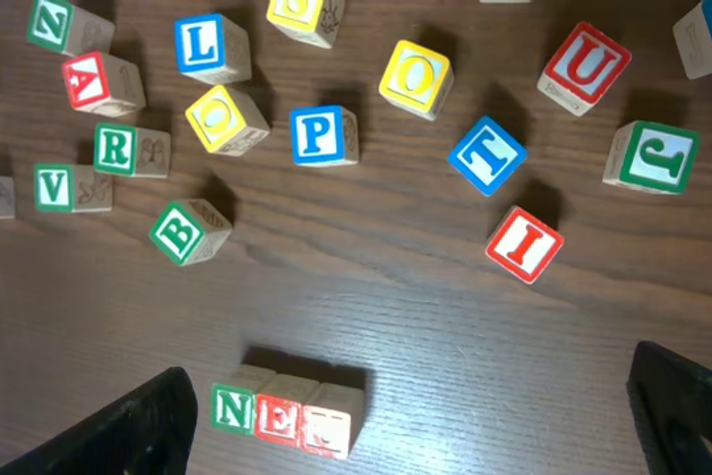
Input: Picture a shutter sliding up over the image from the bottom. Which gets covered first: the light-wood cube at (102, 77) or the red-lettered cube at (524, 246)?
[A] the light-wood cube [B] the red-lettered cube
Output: [B]
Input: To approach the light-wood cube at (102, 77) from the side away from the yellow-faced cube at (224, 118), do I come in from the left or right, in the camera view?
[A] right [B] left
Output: [B]
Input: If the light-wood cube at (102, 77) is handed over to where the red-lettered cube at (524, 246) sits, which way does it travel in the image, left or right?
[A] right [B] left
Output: [A]
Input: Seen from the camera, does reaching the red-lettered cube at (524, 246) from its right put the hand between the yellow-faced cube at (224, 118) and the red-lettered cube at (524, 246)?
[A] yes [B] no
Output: [B]
